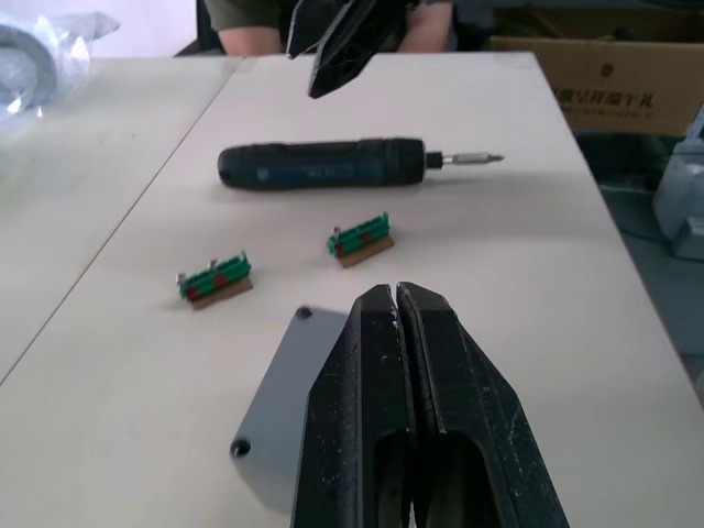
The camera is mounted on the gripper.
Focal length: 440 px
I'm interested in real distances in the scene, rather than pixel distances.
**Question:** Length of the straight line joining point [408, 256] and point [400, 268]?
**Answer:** roughly 1.4 cm

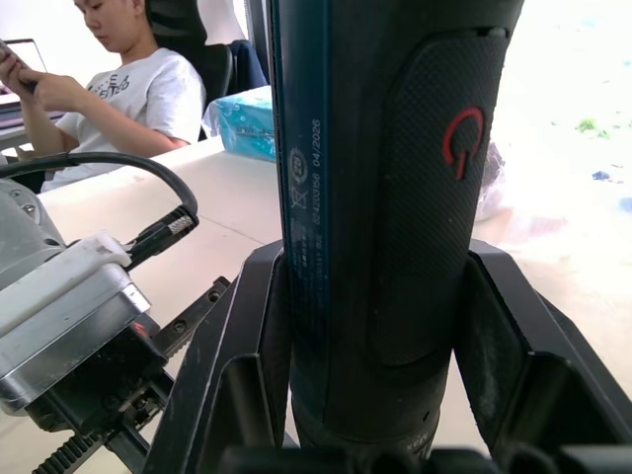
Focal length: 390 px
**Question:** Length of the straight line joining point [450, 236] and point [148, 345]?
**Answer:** roughly 11.1 cm

